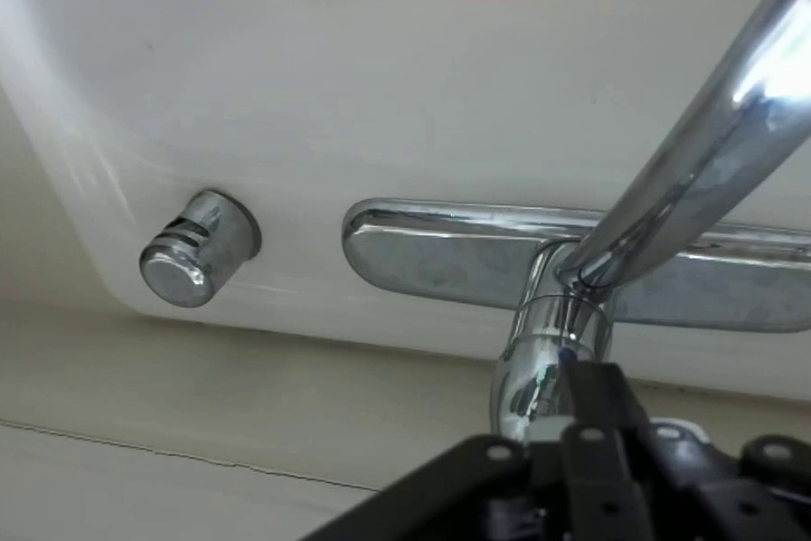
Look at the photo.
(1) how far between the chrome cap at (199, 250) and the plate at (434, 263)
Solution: About 5.0 in, straight-line.
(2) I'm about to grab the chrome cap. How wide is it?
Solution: Probably around 1.7 in.
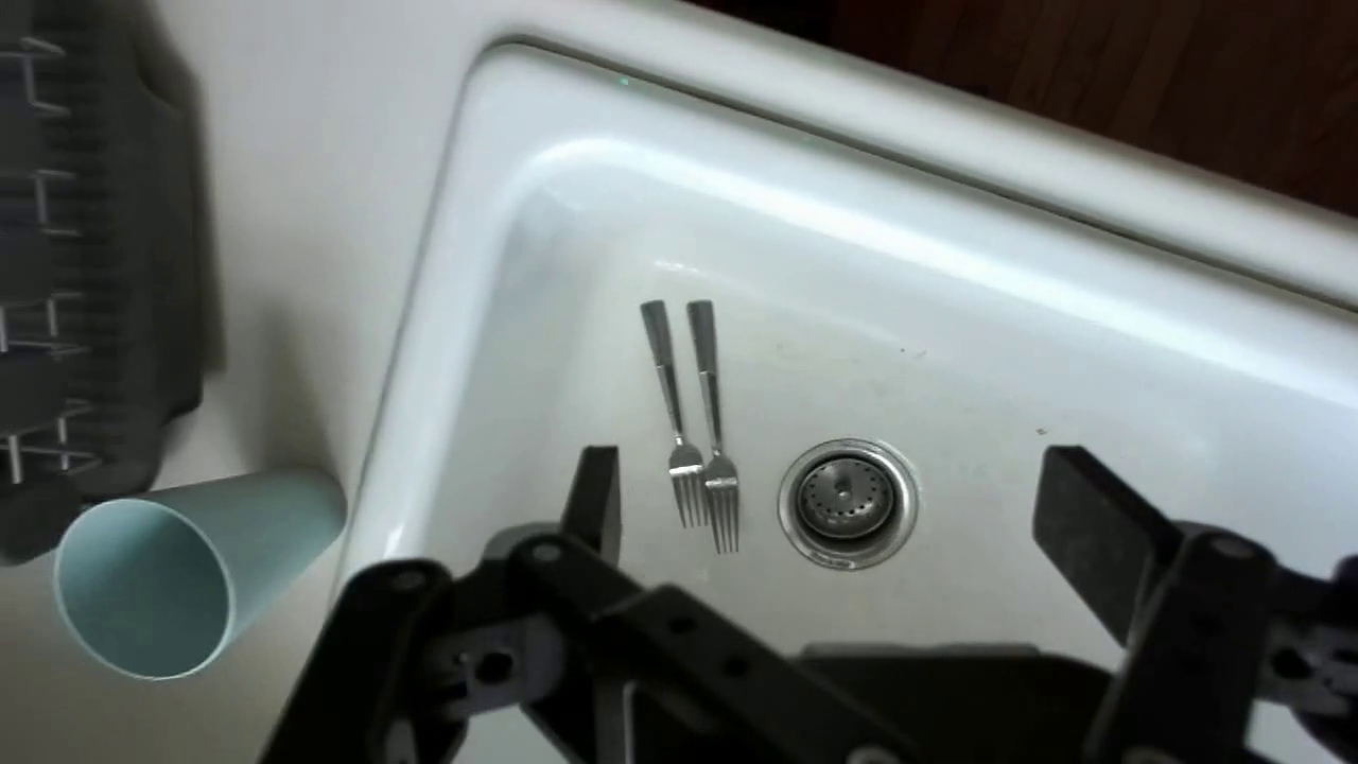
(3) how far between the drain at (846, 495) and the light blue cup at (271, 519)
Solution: About 17.1 in, straight-line.
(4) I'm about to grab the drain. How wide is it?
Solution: Probably around 4.5 in.
